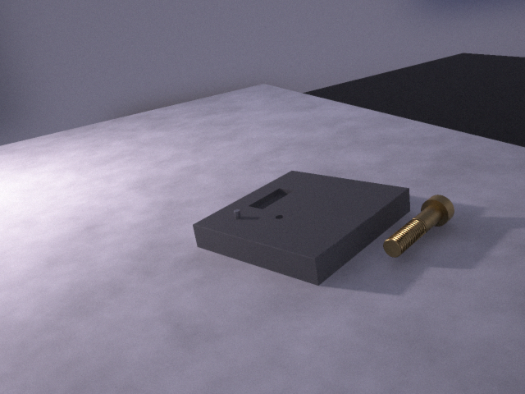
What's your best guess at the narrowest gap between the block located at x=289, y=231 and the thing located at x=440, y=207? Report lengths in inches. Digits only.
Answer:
0.8
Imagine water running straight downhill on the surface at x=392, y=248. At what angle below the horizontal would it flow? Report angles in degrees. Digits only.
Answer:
90
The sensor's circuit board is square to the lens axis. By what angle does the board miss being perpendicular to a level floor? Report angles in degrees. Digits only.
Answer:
22
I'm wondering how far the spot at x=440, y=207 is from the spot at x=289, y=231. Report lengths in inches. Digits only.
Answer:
5.1
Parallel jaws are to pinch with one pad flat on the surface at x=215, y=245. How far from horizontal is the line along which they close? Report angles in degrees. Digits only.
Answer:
0
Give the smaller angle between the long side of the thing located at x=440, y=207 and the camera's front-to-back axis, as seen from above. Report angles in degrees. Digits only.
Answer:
46
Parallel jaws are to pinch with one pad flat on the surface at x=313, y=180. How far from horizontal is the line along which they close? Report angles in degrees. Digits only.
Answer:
90
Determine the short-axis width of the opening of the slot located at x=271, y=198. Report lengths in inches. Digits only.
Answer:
0.7
